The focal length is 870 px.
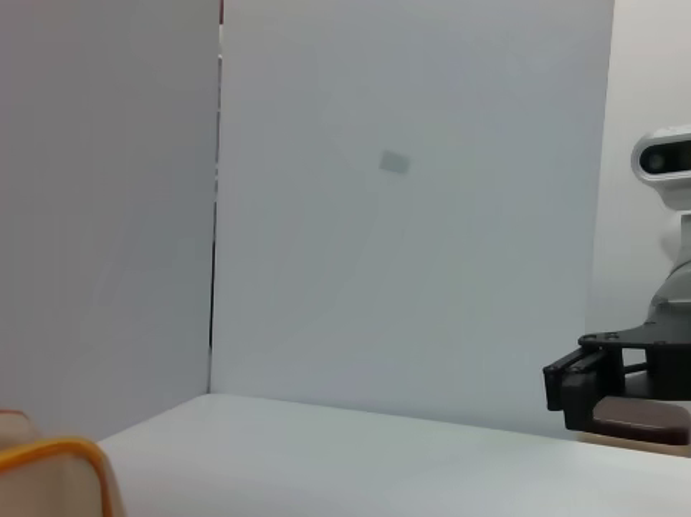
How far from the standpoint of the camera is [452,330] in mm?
914

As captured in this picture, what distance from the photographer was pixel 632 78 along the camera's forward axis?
5.598 ft

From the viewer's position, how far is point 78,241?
0.723 m

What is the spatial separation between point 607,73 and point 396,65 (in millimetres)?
208

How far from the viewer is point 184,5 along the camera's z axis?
2.821 ft

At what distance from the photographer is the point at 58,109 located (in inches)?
27.16

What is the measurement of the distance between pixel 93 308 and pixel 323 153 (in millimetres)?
305

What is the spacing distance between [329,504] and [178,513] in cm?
11.2

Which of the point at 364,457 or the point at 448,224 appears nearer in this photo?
the point at 364,457

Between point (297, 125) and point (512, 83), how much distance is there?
0.742 feet

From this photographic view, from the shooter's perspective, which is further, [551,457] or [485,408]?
[485,408]

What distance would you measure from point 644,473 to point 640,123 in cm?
108.3

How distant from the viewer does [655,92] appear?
169.9 centimetres

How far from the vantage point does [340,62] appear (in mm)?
918

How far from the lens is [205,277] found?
3.116 feet

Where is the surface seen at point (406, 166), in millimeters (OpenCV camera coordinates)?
(63, -96, 913)

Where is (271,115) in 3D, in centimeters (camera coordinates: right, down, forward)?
(-7.9, -15.3, 93.8)

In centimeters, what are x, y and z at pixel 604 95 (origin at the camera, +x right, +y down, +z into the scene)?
(25.2, -15.9, 86.2)

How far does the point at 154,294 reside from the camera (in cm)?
84.6

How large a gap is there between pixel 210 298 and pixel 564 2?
0.476 metres
